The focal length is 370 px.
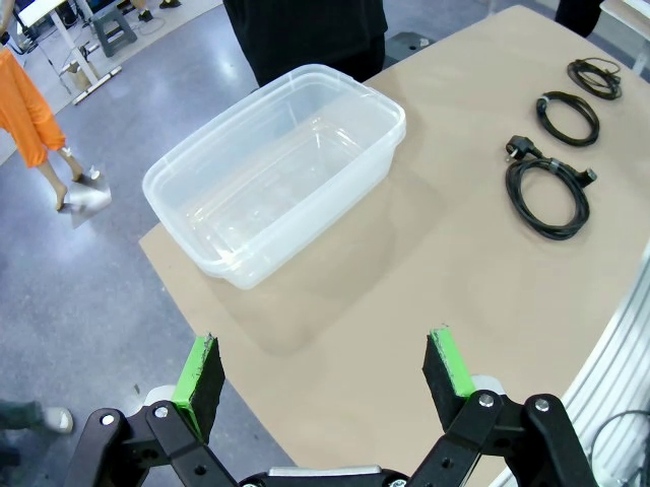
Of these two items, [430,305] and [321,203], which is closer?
[321,203]

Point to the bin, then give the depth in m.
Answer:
(275, 172), 0.564 m

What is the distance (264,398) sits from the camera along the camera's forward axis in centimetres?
42.0

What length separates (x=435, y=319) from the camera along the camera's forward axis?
44.5 centimetres

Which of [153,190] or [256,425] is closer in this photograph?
[153,190]

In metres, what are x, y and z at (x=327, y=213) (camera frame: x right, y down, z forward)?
(0.006, -0.048, 0.476)

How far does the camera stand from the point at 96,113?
222.7cm

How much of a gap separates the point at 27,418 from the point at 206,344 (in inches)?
69.52

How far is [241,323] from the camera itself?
18.48 inches

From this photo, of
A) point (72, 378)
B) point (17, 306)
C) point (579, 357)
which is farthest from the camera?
point (17, 306)

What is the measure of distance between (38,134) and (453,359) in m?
2.202

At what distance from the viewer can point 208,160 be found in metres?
0.519

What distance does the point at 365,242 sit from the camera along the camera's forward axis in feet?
1.654

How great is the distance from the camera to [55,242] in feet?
5.658

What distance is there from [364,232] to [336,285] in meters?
0.087

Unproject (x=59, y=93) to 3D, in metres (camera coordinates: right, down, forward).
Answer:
(-2.357, -1.399, 2.476)

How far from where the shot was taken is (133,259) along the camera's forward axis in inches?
63.00

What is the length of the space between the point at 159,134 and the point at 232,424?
5.484ft
